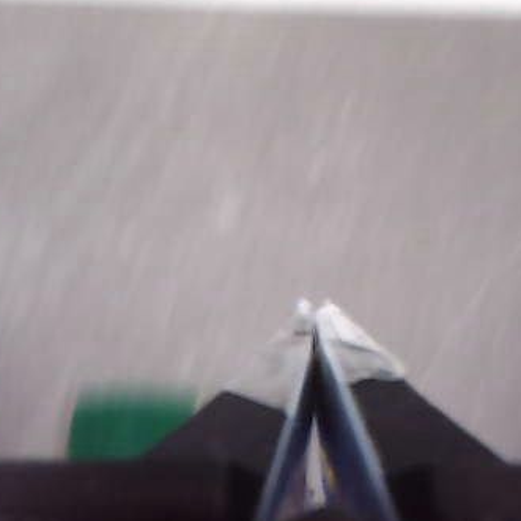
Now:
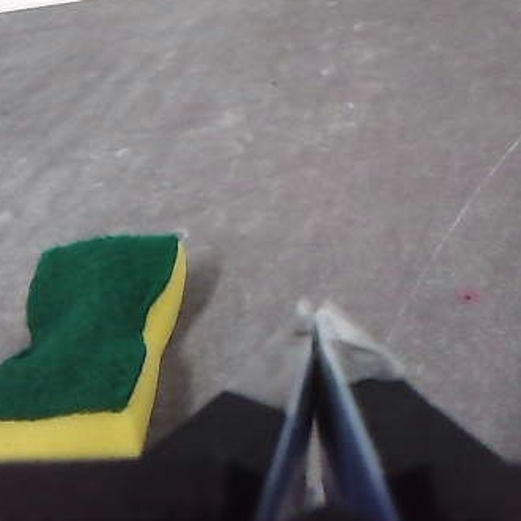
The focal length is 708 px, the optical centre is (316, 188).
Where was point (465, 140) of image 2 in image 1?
[439, 284]
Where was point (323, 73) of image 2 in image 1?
[317, 163]
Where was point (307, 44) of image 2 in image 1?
[302, 118]
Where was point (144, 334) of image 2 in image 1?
hidden
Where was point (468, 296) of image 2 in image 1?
hidden
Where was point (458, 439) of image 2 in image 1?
on the gripper
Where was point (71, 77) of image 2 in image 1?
[71, 109]
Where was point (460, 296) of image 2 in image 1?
hidden
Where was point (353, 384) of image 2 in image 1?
on the gripper
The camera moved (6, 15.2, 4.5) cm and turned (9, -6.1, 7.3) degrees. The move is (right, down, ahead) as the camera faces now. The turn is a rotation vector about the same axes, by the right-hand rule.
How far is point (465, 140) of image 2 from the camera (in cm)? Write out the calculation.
Same point in image 1: (439, 284)
Lens distortion: small
Without the rotation = (439, 284) rotated by (-9, 6.1, -7.3) degrees = (543, 382)
Disparity in y = 382 - 140 = 242 px
Pixels from centre = 382 - 188 = 194 px
Depth = (focal length · move down - pixels from centre · move ahead) / disparity = (708 · 15.2 - 194 · 4.5) / 242 = (10761.6 - 873) / 242 = 9888.6 / 242 = 40.9 cm
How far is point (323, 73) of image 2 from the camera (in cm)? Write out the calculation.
Same point in image 1: (317, 163)
Lens distortion: small
Without the rotation = (317, 163) rotated by (-9, 6.1, -7.3) degrees = (397, 270)
Disparity in y = 270 - 73 = 197 px
Pixels from centre = 270 - 188 = 82 px
Depth = (focal length · move down - pixels from centre · move ahead) / disparity = (708 · 15.2 - 82 · 4.5) / 197 = (10761.6 - 369) / 197 = 10392.6 / 197 = 52.8 cm
